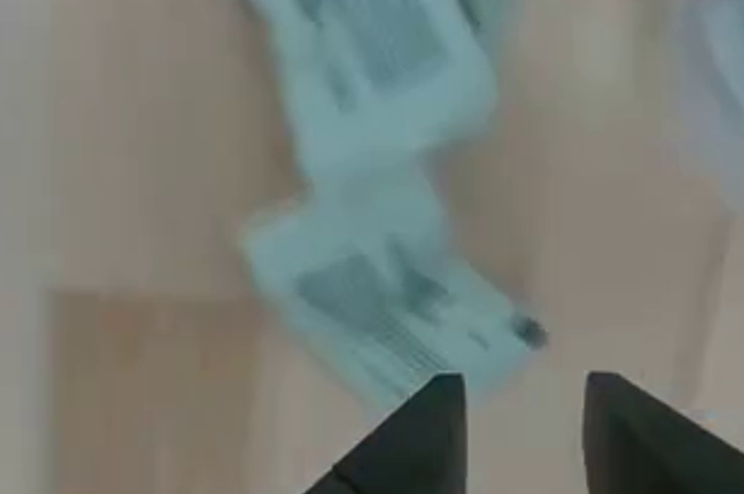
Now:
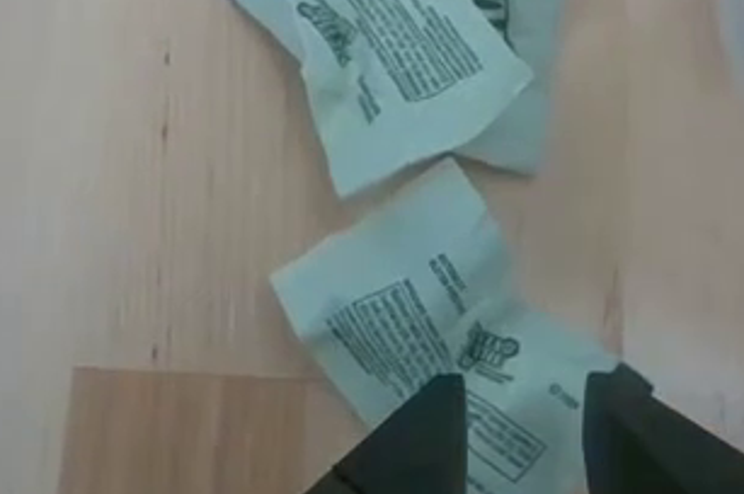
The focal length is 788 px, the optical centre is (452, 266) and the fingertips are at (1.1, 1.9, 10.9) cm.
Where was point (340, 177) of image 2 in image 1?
[307, 153]
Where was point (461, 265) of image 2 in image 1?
[410, 242]
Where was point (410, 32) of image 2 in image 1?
[380, 3]
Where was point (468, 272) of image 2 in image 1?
[416, 246]
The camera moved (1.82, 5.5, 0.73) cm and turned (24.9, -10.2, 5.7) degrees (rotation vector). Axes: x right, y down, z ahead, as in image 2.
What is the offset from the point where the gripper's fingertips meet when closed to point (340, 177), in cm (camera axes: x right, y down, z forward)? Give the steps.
Match in image 1: (307, 153)
Lens distortion: small
Without the rotation = (307, 153) rotated by (-24.9, 10.2, -5.7) degrees = (455, 511)
Parallax in y = 511 - 177 = 334 px
Pixels from centre = 511 - 266 = 245 px
Depth = (focal length × move down - pixels from centre × move ahead) / parallax = (788 × 5.5 - 245 × 0.73) / 334 = (4334 - 178.85) / 334 = 4155.15 / 334 = 12.4 cm
Right of the camera = (x - centre x) × depth / focal length = (340 - 452) × 12.4 / 788 = -1.8 cm
Down from the camera = (y - centre y) × depth / focal length = (177 - 266) × 12.4 / 788 = -1.4 cm
Offset = (right, down, depth) - fingertips = (-1.8, -1.4, 12.4) - (1.1, 1.9, 10.9) = (-2.9, -3.3, 1.5) cm
Between the fingers? no
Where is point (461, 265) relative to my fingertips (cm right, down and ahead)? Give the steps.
Match in image 1: (410, 242)
Lens distortion: small
Without the rotation = (410, 242) rotated by (-24.9, 10.2, -5.7) degrees = (572, 602)
Parallax in y = 602 - 265 = 337 px
Pixels from centre = 602 - 266 = 336 px
Depth = (focal length × move down - pixels from centre × move ahead) / parallax = (788 × 5.5 - 336 × 0.73) / 337 = (4334 - 245.28) / 337 = 4088.72 / 337 = 12.1 cm
Right of the camera = (x - centre x) × depth / focal length = (461 - 452) × 12.1 / 788 = 0.1 cm
Down from the camera = (y - centre y) × depth / focal length = (265 - 266) × 12.1 / 788 = 0.0 cm
Offset = (right, down, depth) - fingertips = (0.1, 0.0, 12.1) - (1.1, 1.9, 10.9) = (-1.0, -1.9, 1.2) cm
Between the fingers? no
